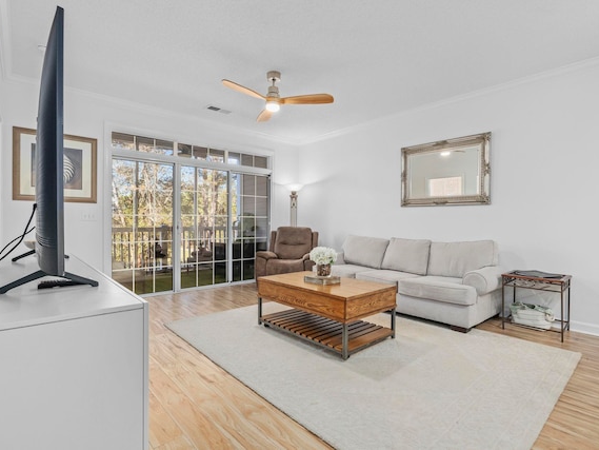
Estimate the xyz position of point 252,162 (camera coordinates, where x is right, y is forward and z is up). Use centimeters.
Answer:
(-84, 585, 110)

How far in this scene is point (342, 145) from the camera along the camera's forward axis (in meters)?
5.73

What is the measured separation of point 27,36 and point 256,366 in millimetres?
3362

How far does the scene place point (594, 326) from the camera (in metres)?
3.33

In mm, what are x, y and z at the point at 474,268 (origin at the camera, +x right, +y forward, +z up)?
(1942, 3757, -480)

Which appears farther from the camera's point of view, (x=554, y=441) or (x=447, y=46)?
(x=447, y=46)

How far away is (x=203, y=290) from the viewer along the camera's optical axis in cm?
507

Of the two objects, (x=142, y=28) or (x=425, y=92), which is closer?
(x=142, y=28)

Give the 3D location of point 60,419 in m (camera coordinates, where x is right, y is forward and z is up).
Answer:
(-0.55, 0.74, -0.44)

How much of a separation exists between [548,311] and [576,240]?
76 cm

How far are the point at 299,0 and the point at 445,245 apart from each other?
3121 millimetres

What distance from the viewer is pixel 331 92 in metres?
4.04

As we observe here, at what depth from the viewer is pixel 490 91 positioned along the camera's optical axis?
3.99 m

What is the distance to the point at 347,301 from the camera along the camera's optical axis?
103 inches

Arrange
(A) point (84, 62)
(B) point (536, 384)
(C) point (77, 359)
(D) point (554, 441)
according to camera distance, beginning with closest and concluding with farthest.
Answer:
(C) point (77, 359)
(D) point (554, 441)
(B) point (536, 384)
(A) point (84, 62)

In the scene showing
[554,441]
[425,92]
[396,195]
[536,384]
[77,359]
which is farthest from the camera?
[396,195]

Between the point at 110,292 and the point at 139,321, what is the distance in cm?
22

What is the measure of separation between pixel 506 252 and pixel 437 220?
35.2 inches

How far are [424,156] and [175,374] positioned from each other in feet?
13.1

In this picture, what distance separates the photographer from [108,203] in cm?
422

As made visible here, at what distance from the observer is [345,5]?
2.45 meters

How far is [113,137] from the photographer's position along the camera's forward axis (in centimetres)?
432

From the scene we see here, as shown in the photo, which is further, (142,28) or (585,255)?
(585,255)
